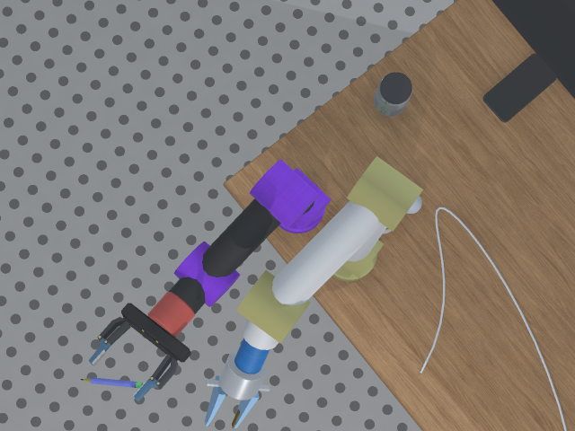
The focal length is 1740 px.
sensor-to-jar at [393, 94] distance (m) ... 3.35
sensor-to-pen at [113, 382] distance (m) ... 3.07
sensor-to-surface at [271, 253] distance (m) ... 4.30
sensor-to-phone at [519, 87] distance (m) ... 3.48
